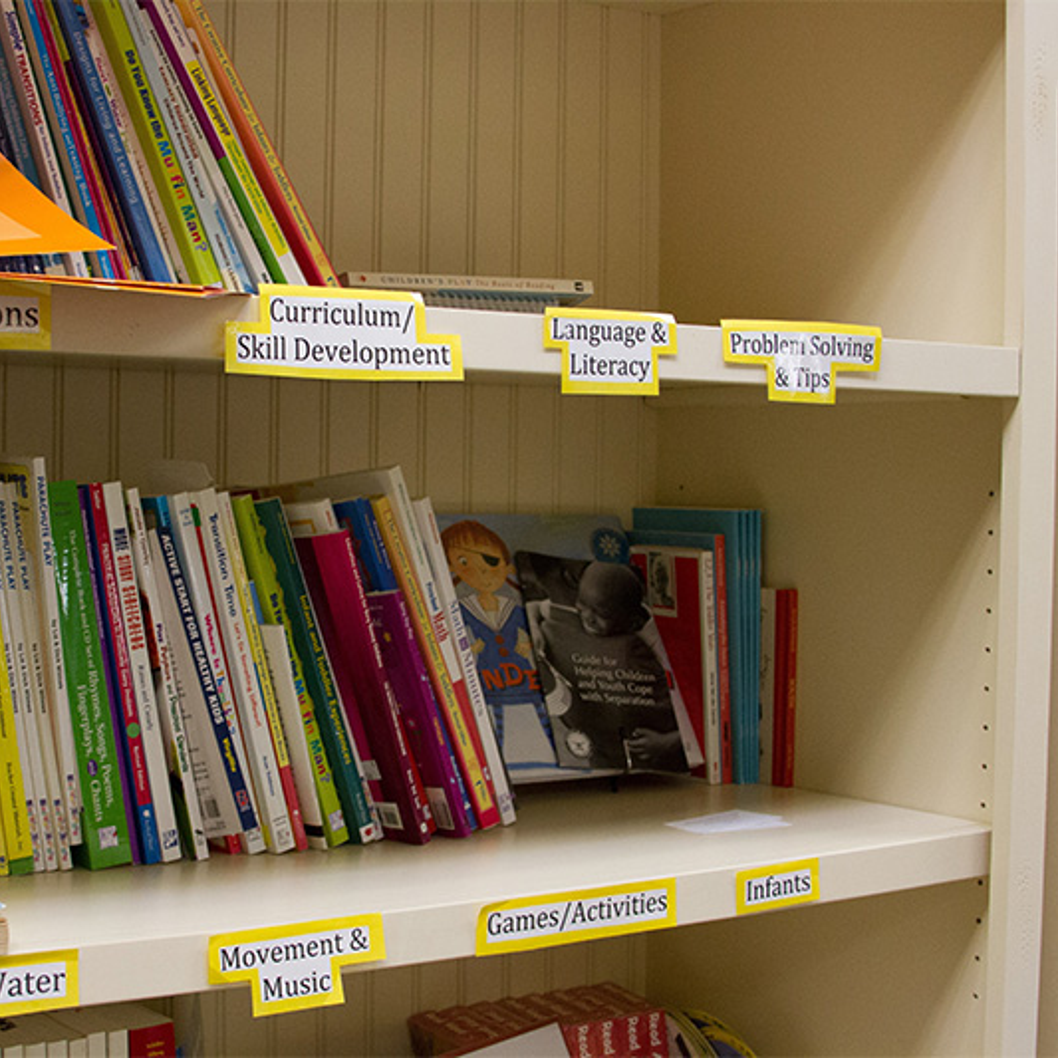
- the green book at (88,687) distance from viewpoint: 1.703 meters
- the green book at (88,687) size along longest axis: 0.280 meters
